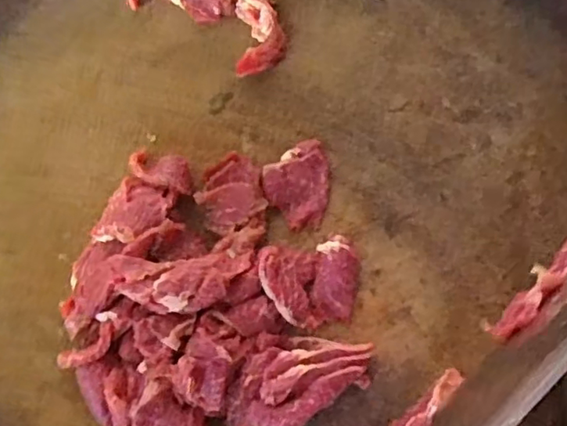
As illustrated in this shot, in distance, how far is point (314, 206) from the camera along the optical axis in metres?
0.34

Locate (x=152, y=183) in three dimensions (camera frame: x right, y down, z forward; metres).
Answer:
(-0.074, -0.016, 0.334)

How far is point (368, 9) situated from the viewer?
36.8 cm

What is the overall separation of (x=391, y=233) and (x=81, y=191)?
0.598ft

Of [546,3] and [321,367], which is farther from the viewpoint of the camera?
[546,3]

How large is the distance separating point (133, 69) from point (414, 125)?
174 millimetres

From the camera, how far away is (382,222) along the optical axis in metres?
0.34

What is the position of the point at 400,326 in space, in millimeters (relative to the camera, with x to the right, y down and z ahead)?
(65, 63, 330)

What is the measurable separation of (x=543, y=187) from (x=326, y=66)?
0.14 metres

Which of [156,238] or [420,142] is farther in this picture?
[420,142]

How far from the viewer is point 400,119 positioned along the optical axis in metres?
0.36

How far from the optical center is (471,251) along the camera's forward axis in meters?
0.34

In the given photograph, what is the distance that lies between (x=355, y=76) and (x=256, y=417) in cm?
20.5

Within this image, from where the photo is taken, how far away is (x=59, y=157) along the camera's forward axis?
1.164 feet

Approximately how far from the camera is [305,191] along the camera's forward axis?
0.34 m

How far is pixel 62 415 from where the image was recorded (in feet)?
1.05

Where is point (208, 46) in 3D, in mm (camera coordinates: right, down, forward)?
(-46, -102, 366)

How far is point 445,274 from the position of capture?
33.5cm

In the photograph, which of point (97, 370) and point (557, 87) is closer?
point (97, 370)

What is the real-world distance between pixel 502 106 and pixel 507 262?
9.2cm

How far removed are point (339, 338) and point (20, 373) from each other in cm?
17.5
